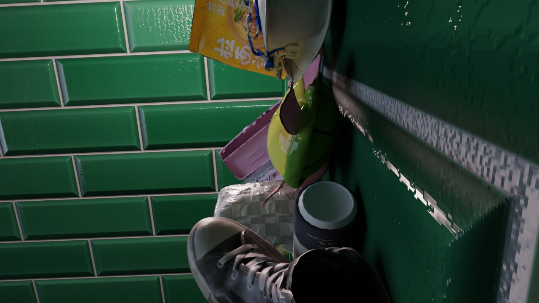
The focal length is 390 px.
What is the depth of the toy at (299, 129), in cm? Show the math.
Opposite edges: (318, 54), (262, 205)
Actual size ≈ 19.8 cm
Size in the image = sqrt((318 - 262)^2 + (205 - 54)^2) = 161 px
Distance from the camera = focal length * actual size / size in the image = 390 * 19.8 / 161 = 48.0 cm
